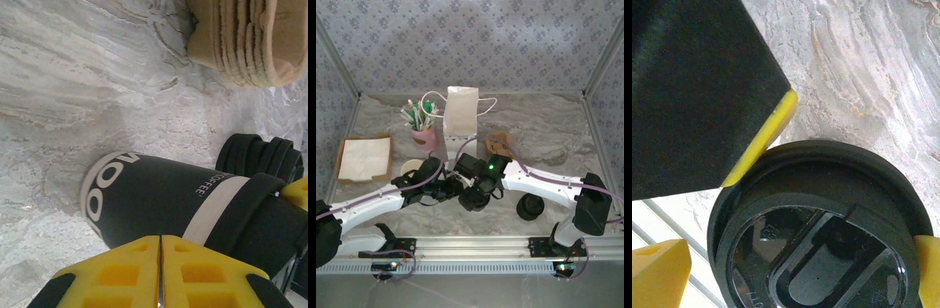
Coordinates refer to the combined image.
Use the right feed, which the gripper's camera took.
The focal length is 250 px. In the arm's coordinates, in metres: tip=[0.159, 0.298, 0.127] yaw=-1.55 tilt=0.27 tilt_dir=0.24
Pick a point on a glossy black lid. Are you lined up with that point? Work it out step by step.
Glossy black lid: at (815, 192)
Going straight down, the gripper lands at: (799, 249)
Gap right in the image: about 0.006 m
Gap up in the image: about 0.026 m
Image right, in the arm's axes = (cos(yaw), sin(yaw)) = (cos(-1.55), sin(-1.55)) = (0.021, -1.000)
Image up, in the arm's axes = (-sin(yaw), cos(yaw)) = (1.000, 0.021)
Move = gap right * image right + gap up * image up = 0.006 * (0.021, -1.000) + 0.026 * (1.000, 0.021) = (0.026, -0.005) m
Goal = tip + move = (0.159, 0.298) + (0.026, -0.005) = (0.185, 0.293) m
Distance to move = sqrt(0.026^2 + (-0.005)^2) = 0.026 m
Lined up (within 0.02 m)? 0.026 >= 0.02, so no
